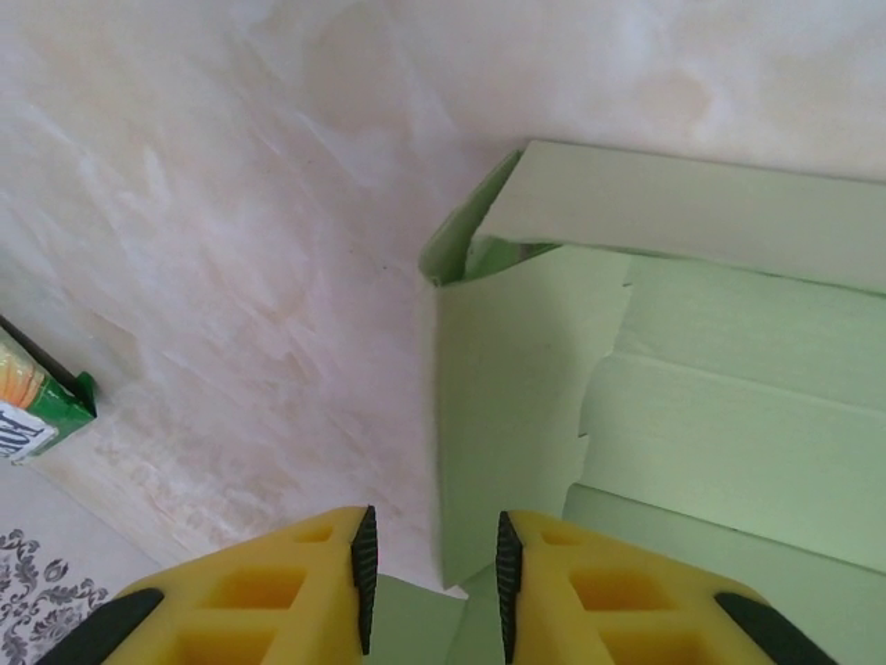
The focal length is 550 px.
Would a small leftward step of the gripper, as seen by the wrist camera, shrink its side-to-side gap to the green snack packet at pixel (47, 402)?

yes

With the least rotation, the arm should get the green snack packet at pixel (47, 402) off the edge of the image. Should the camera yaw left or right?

right

